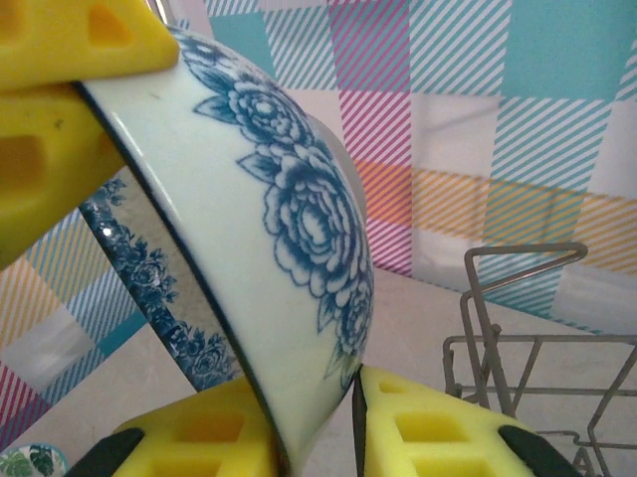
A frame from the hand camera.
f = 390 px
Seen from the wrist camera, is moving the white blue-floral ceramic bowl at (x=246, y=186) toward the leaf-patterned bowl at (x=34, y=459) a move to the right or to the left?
Left
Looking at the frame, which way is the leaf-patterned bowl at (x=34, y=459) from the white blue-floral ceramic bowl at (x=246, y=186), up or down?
Down
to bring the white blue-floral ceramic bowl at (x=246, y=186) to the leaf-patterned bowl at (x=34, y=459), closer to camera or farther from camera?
Farther
